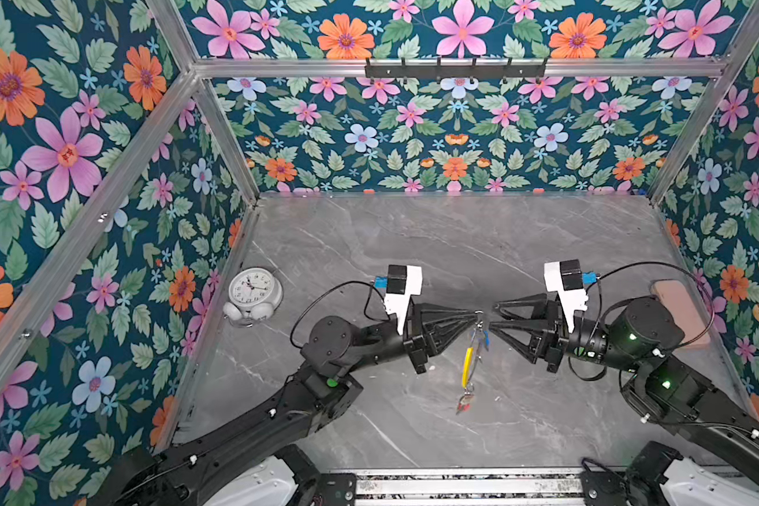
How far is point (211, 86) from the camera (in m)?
1.000
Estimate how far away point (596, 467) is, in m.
0.773
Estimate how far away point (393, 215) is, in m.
1.184
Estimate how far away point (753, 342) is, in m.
0.910
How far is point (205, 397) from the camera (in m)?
0.895
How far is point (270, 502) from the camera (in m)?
0.613
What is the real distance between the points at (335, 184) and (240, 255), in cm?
32.7
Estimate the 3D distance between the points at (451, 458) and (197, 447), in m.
0.487
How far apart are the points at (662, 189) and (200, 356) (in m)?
1.292
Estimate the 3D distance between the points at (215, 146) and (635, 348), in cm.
105.4
